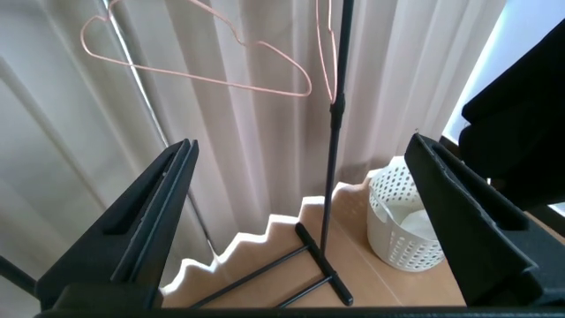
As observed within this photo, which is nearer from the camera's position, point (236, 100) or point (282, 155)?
point (236, 100)

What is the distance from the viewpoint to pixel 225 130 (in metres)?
0.905

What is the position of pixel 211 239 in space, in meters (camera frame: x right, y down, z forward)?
(-0.276, 0.333, 1.165)

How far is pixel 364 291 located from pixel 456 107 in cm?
109.4

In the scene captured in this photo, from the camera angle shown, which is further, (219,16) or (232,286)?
(232,286)

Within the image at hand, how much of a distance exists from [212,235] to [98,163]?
0.536m

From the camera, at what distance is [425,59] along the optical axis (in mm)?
1160

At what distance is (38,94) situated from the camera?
0.598m

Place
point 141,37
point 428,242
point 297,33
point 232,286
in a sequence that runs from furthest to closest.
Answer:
point 232,286 → point 428,242 → point 297,33 → point 141,37

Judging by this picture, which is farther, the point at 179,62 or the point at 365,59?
the point at 365,59

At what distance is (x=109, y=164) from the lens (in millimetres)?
792

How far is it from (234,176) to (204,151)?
0.178 m

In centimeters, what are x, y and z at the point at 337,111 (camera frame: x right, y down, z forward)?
(13.8, -10.9, 68.6)

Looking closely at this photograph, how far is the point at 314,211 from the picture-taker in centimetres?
146.7

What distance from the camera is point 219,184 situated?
1.063 metres

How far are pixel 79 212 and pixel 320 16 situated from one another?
2.977 feet

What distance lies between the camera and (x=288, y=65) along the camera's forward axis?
85.9 cm

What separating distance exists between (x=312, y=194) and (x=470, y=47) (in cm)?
97.7

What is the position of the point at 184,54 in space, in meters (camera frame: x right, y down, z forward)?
(-0.239, -0.261, 0.727)

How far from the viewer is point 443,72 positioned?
1.287 metres

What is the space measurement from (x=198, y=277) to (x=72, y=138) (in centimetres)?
81.3

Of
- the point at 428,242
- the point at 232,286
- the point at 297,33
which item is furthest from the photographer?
the point at 232,286

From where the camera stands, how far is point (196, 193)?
3.161 feet
